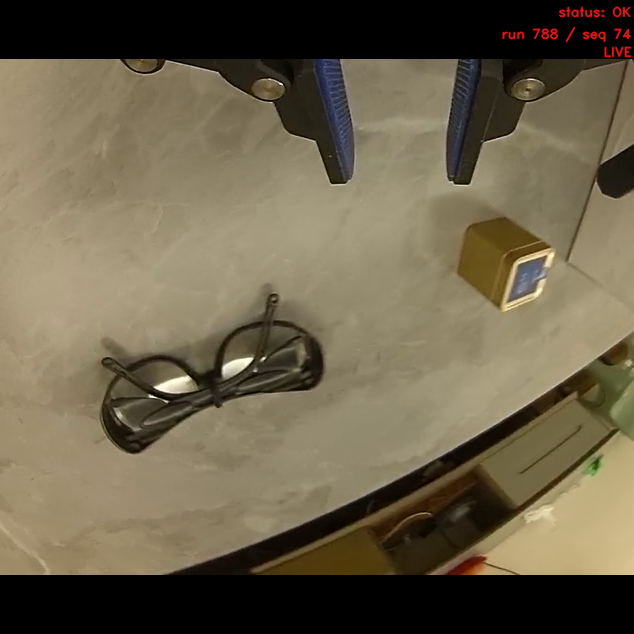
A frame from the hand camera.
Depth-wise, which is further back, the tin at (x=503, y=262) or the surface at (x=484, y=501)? surface at (x=484, y=501)
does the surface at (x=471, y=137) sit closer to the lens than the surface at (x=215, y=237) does Yes
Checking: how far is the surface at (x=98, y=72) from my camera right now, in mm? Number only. 152
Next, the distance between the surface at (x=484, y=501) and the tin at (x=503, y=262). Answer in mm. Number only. 1509
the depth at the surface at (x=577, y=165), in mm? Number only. 321
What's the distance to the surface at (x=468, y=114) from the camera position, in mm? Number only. 84
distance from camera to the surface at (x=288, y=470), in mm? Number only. 399
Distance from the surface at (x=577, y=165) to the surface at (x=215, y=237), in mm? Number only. 321
